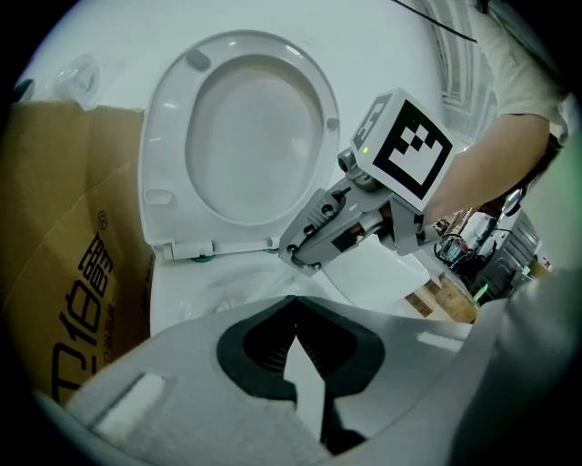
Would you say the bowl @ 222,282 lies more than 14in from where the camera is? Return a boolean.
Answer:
false
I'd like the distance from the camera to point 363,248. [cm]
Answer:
That's 69.0cm.
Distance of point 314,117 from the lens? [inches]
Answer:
It's 9.0in away.
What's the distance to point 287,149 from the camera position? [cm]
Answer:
I'd estimate 23.9cm.
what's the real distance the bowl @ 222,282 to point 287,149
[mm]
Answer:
Somewhere around 312mm.
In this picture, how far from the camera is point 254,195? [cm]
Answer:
Roughly 24.7cm.
